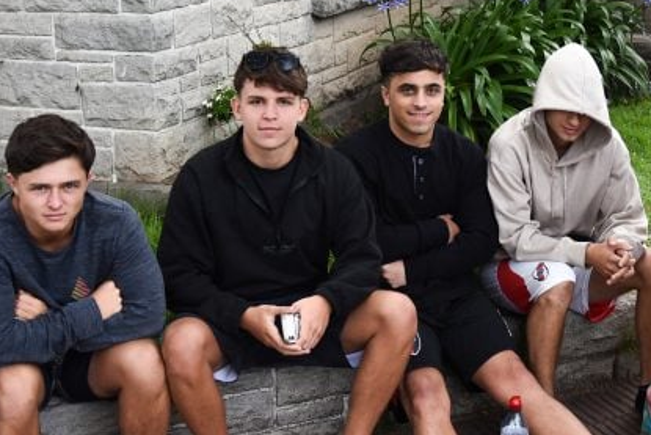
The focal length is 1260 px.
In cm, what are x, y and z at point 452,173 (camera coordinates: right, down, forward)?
(45, -16, 444)

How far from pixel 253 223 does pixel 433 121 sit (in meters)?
0.81

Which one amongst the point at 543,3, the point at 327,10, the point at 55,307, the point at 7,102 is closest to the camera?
the point at 55,307

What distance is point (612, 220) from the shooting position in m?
4.47

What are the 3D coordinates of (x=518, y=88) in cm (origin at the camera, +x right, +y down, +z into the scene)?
(115, -77, 747)

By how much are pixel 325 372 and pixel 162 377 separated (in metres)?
0.72

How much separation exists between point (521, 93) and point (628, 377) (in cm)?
295

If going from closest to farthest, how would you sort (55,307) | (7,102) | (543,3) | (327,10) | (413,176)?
(55,307) < (413,176) < (7,102) < (327,10) < (543,3)

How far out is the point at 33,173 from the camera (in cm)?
358

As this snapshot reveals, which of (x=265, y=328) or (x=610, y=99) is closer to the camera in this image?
(x=265, y=328)

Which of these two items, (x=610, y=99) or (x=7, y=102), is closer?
(x=7, y=102)

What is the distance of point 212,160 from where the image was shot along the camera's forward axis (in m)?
4.01

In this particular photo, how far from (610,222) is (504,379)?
0.75 m

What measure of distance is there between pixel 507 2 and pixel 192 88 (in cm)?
317

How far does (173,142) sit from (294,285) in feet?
6.62

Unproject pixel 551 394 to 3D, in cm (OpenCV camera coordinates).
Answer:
(77, 60, 428)

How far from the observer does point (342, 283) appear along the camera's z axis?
3.95 metres

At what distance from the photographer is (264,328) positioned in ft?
12.6

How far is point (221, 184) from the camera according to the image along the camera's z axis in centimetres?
398

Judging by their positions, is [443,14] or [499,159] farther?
[443,14]

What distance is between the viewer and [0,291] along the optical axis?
365 centimetres

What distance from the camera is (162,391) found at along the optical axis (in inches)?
148

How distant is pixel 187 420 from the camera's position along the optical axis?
151 inches
